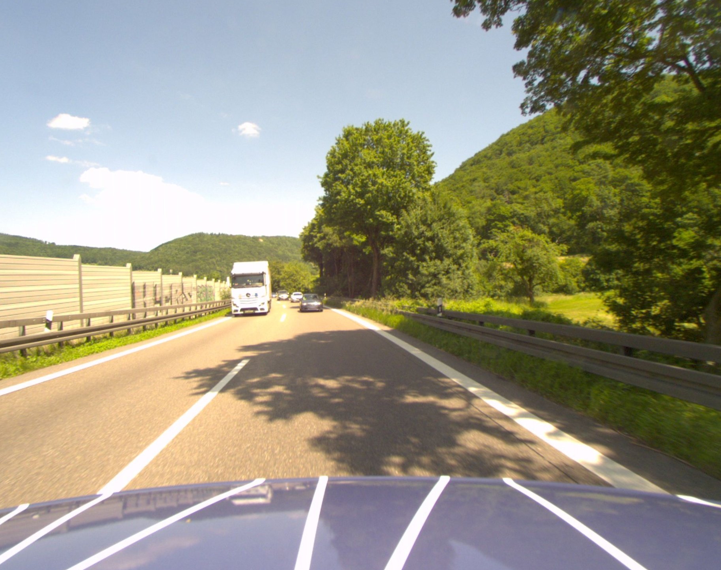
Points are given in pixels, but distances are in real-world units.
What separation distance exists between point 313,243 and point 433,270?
3518cm

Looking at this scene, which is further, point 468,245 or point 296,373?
point 468,245

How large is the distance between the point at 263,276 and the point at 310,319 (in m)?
7.81

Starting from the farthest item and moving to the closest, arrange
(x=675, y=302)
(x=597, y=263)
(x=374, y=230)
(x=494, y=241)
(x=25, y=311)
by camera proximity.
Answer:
(x=494, y=241)
(x=374, y=230)
(x=25, y=311)
(x=597, y=263)
(x=675, y=302)

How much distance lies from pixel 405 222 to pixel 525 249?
21.5 meters

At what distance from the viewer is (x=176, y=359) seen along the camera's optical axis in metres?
9.24

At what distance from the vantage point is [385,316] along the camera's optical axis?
51.7 ft

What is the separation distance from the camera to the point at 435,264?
81.6ft

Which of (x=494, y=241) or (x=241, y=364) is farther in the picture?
(x=494, y=241)

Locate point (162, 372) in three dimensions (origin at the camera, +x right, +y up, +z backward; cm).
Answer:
(-450, -198, -760)

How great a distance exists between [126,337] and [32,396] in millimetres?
8242

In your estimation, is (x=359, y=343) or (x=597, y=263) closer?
(x=597, y=263)

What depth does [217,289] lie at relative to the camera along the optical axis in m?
37.5

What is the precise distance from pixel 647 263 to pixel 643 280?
0.72 m

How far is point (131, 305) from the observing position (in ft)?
53.7

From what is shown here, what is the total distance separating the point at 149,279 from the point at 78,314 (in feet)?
21.4

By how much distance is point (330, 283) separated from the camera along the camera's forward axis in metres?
56.2

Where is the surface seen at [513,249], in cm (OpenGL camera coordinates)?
(1686, 398, -4263)

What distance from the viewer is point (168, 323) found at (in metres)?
19.3

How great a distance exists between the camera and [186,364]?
8.43 meters

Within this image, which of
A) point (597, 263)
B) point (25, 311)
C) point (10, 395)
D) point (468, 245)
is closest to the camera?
point (10, 395)

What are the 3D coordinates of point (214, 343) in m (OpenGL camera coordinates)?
(-5.23, -2.07, -12.16)

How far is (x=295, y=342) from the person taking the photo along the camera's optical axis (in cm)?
1161
